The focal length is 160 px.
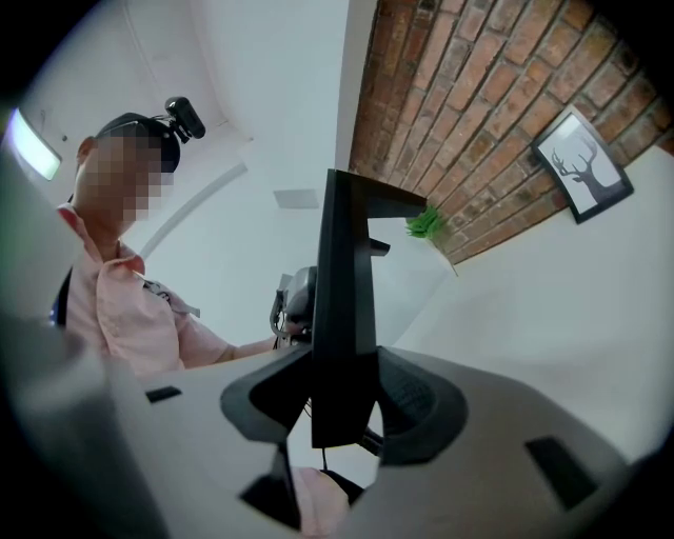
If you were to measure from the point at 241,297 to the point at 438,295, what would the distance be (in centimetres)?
89.1

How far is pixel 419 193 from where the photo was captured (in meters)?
0.546

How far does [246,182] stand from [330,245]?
45.47 inches

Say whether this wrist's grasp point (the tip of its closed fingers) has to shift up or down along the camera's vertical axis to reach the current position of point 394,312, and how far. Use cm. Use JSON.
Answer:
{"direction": "down", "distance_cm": 12.5}

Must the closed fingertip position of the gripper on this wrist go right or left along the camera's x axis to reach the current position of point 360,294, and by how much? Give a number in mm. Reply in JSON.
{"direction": "right", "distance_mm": 20}

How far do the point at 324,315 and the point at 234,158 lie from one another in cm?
140.8

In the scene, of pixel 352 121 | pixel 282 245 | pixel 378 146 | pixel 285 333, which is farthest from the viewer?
pixel 282 245

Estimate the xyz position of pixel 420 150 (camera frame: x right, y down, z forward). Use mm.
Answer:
(261, -388, 421)

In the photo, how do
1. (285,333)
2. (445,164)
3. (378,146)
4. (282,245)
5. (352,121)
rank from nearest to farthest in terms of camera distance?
(285,333), (445,164), (352,121), (378,146), (282,245)

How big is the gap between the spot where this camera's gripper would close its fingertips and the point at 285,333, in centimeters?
13.3

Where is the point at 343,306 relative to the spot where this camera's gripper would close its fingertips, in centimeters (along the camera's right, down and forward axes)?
(0.8, -2.7, -0.5)

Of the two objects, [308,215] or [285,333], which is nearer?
[285,333]

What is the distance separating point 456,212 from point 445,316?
35.9cm

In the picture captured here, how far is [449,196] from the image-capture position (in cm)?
45.7

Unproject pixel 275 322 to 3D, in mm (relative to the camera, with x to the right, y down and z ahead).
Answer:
(-96, 80, 213)

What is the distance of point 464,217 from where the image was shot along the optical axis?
456 millimetres

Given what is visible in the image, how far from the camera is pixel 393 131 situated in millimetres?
438

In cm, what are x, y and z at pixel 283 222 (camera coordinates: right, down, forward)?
(-31.6, -24.5, 81.9)

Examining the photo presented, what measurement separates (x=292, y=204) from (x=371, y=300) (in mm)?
869

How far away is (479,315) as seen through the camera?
1.026ft

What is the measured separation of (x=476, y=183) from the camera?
352 mm

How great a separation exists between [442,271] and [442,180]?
1.247ft

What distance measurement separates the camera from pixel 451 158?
0.364 m

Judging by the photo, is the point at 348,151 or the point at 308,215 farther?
the point at 308,215

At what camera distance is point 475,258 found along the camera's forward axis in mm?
498

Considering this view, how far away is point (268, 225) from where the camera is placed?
2.662 ft
